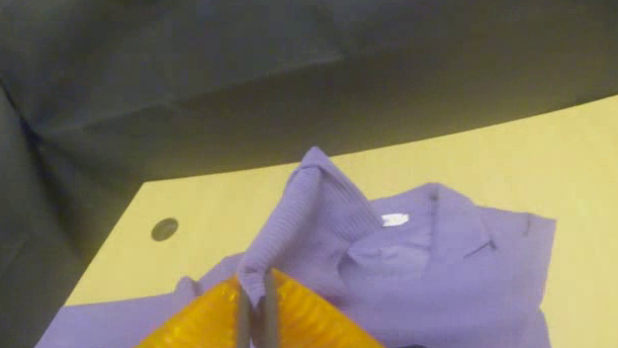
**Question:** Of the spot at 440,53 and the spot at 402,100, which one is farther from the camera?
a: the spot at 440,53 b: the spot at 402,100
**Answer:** b

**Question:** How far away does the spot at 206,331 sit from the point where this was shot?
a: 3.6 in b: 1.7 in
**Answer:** a

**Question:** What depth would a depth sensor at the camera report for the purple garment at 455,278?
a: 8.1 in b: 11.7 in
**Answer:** b

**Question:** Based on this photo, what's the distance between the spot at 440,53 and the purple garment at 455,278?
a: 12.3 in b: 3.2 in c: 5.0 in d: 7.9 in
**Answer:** a

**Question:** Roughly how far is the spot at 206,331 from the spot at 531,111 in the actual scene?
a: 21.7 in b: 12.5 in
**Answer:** a

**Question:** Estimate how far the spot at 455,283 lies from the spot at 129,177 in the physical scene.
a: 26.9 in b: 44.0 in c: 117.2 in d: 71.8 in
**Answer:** a

